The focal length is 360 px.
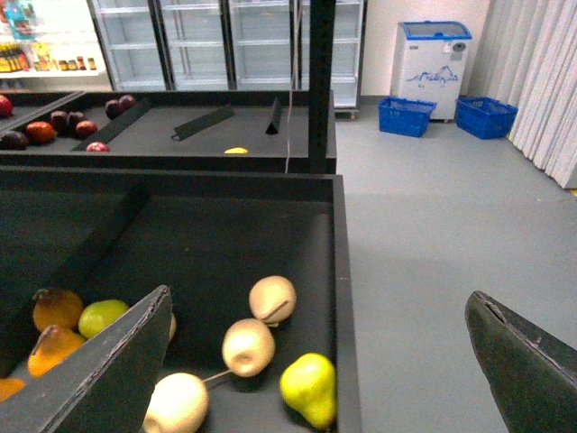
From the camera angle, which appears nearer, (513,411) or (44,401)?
(44,401)

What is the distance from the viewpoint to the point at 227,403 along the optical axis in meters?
0.49

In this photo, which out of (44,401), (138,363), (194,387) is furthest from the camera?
(194,387)

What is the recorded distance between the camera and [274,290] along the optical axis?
1.947 ft

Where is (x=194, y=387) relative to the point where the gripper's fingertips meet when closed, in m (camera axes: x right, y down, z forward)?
(-0.129, 0.191, 0.357)

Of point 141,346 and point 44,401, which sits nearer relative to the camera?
point 44,401

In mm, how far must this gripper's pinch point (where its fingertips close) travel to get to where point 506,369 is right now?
48

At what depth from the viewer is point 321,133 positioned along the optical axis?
2.912ft

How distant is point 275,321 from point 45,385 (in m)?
0.54

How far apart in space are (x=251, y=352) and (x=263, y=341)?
0.96 inches

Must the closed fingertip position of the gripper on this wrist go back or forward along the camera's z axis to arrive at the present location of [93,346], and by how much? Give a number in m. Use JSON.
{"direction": "back", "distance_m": 0.027}

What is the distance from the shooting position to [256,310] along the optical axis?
0.59 m

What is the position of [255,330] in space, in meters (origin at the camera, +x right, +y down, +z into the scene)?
(-0.048, 0.160, 0.524)

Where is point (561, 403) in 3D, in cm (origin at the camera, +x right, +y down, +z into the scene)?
(5.3, 3.6, 7.0)

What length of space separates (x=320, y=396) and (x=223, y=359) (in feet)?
0.58

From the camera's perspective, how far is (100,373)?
0.07m

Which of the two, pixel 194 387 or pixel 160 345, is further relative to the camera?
pixel 194 387

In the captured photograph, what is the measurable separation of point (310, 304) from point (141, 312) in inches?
23.15

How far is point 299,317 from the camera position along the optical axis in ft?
2.05

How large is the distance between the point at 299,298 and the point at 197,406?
0.902ft

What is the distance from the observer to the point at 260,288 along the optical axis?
1.986ft

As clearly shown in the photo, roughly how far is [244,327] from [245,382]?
7.7 centimetres

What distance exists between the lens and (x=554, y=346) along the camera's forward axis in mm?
75

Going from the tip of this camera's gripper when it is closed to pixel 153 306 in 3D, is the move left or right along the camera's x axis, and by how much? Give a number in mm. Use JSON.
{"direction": "left", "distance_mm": 41}

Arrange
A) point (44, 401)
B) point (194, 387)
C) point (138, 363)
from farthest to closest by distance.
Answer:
point (194, 387), point (138, 363), point (44, 401)

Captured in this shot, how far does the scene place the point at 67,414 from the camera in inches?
2.36

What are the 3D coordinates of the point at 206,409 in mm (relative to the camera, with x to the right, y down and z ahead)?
(-106, 240, 455)
